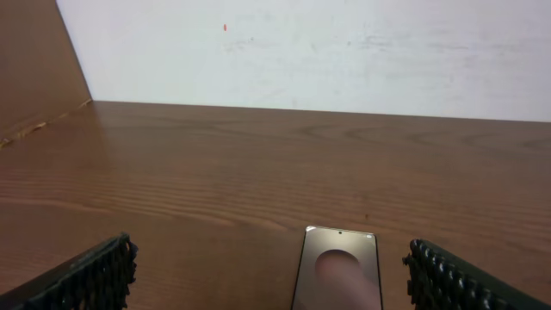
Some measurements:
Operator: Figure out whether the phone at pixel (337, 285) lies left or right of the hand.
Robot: That's right.
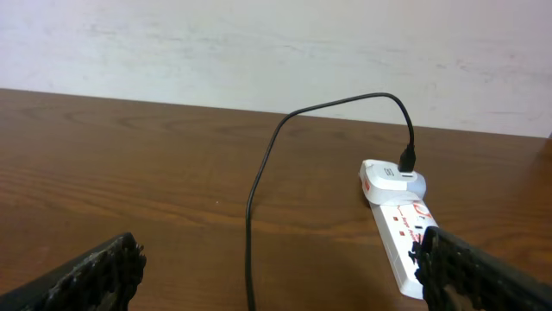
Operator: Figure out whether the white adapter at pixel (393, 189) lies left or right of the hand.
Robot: That's right.
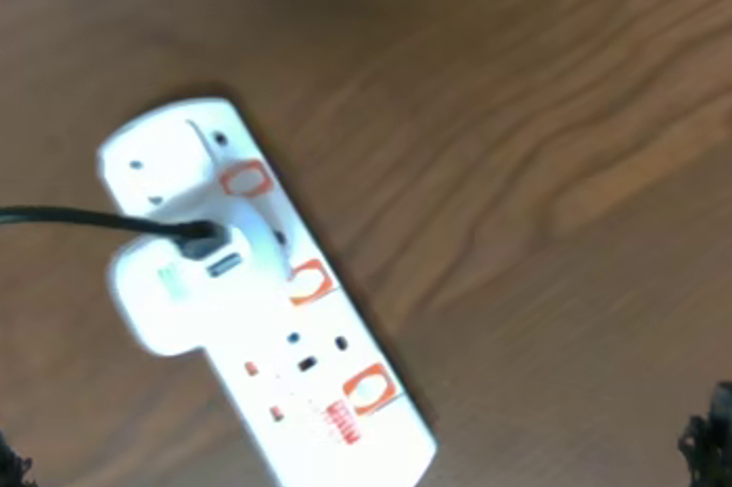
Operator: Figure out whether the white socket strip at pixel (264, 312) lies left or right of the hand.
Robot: That's left.
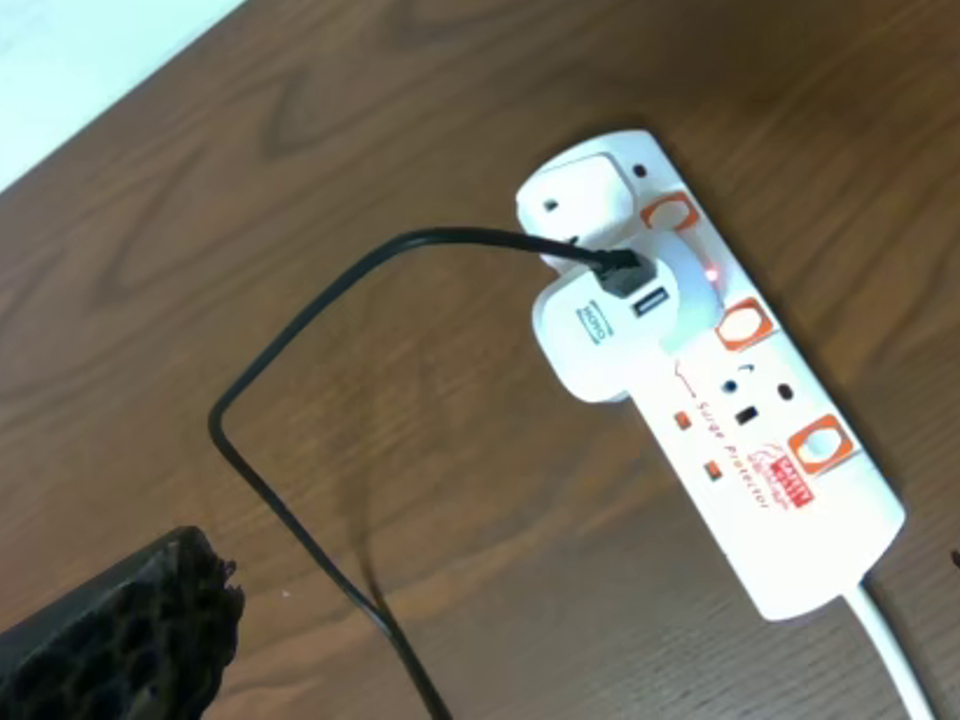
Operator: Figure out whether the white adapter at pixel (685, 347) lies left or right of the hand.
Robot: That's right.
